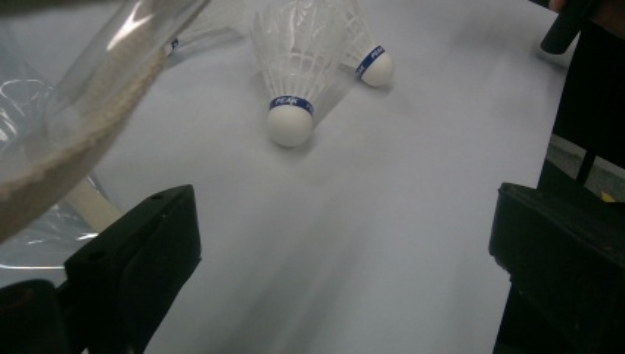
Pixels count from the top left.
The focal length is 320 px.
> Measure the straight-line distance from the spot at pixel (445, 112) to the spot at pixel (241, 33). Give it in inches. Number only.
6.8
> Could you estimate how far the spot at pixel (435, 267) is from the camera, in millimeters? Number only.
161
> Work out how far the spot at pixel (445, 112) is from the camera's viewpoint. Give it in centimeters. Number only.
24.3
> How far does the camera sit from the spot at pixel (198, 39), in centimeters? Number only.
24.0
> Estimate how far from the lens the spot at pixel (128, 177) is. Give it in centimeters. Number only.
15.7
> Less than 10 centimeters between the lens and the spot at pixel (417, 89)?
no
